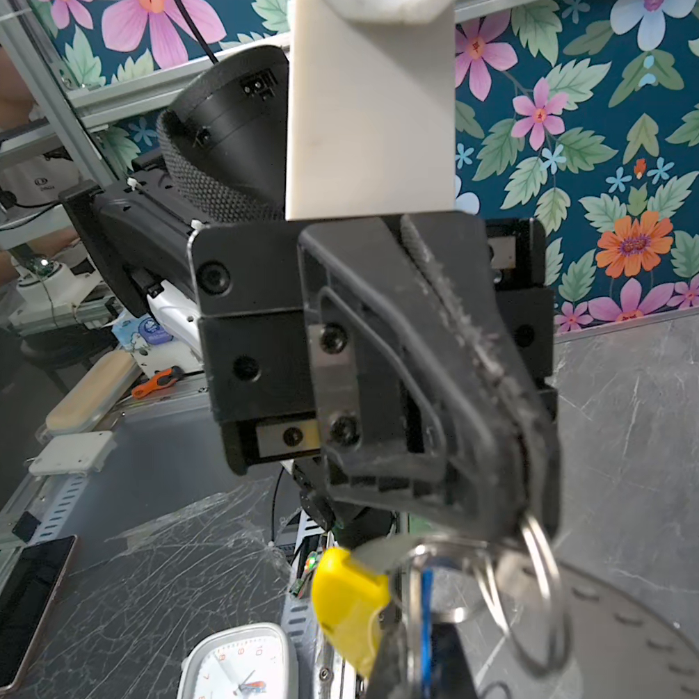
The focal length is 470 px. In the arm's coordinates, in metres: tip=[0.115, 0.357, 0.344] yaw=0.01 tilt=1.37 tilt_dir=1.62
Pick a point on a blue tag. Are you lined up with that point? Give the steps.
Blue tag: pixel (428, 640)
Going straight down, the gripper lands at: (410, 648)
Gap right in the picture ≈ 0.007 m
Gap up in the picture ≈ -0.007 m
Picture right, in the arm's axes = (cos(yaw), sin(yaw)) = (cos(0.01), sin(0.01)) = (1.000, 0.010)
Picture up, in the arm's axes = (-sin(yaw), cos(yaw)) = (-0.010, 1.000)
Move = gap right × picture right + gap up × picture up = 0.007 × (1.000, 0.010) + (-0.007) × (-0.010, 1.000) = (0.007, -0.007) m
Goal = tip + move = (0.115, 0.357) + (0.007, -0.007) = (0.122, 0.350) m
Length of the move = √(0.007² + (-0.007)²) = 0.010 m
Lined up (within 0.02 m)? 0.010 < 0.02, so yes
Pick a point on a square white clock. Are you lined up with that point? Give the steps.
Square white clock: pixel (236, 697)
Going straight down, the gripper lands at: (410, 648)
Gap right in the picture ≈ -0.205 m
Gap up in the picture ≈ 0.106 m (as if seen from straight overhead; perspective puts the point's pixel below the landing spot)
Picture right, in the arm's axes = (cos(yaw), sin(yaw)) = (cos(0.01), sin(0.01)) = (1.000, 0.010)
Picture up, in the arm's axes = (-sin(yaw), cos(yaw)) = (-0.010, 1.000)
Move = gap right × picture right + gap up × picture up = -0.205 × (1.000, 0.010) + 0.106 × (-0.010, 1.000) = (-0.206, 0.104) m
Goal = tip + move = (0.115, 0.357) + (-0.206, 0.104) = (-0.091, 0.461) m
Length of the move = √((-0.206)² + 0.104²) = 0.231 m
Lined up (within 0.02 m)? 0.231 ≥ 0.02, so no
